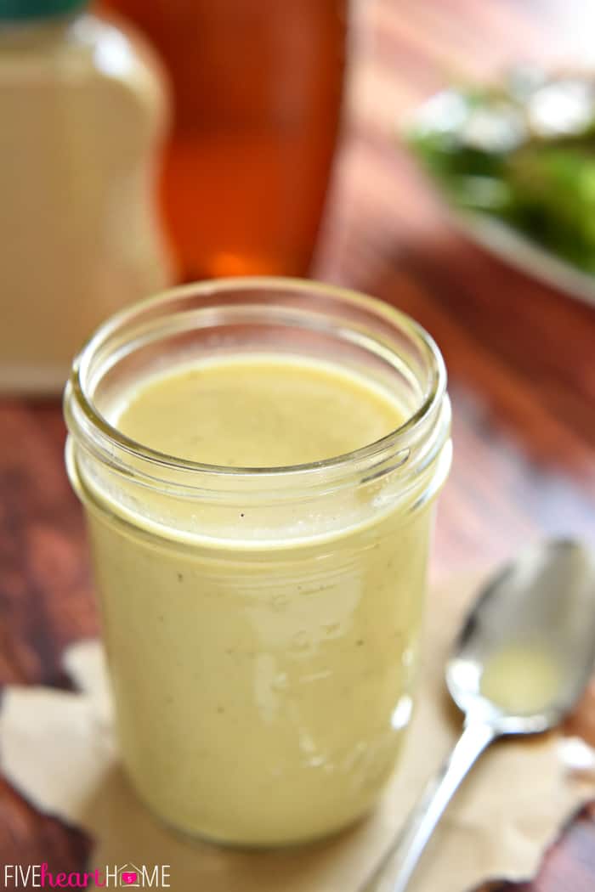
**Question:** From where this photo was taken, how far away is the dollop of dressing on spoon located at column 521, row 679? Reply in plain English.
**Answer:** In this image, the depth of the dollop of dressing on spoon located at column 521, row 679 is roughly 38.9 cm.

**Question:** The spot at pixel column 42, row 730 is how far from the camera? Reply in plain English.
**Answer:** The picture puts the spot at pixel column 42, row 730 at a depth of 38.4 cm.

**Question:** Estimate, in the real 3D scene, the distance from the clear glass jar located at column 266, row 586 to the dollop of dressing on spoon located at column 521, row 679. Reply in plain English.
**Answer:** The distance separating the clear glass jar located at column 266, row 586 and the dollop of dressing on spoon located at column 521, row 679 is roughly 9.3 cm.

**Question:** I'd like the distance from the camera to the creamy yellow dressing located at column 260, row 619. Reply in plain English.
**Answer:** From the viewpoint of this photo, the creamy yellow dressing located at column 260, row 619 is 32.4 cm away.

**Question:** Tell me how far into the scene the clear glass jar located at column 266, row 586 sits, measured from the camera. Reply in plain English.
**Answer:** Along the camera's viewing axis, the clear glass jar located at column 266, row 586 is 31.9 cm out.

